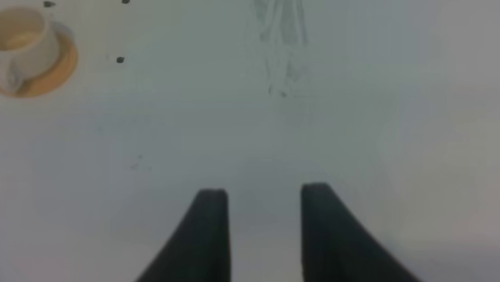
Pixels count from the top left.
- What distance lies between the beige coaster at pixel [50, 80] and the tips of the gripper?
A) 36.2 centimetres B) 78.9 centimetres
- A
